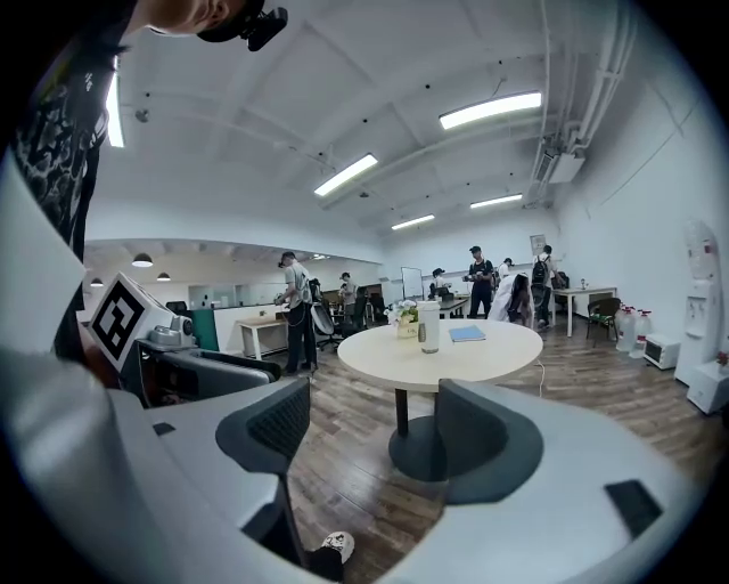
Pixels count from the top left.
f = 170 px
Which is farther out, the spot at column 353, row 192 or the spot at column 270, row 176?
The spot at column 353, row 192
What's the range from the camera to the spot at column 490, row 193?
About 369 centimetres
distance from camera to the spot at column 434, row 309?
About 62 centimetres
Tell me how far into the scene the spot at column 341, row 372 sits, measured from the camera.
About 224 centimetres
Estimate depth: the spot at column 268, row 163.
About 256 centimetres
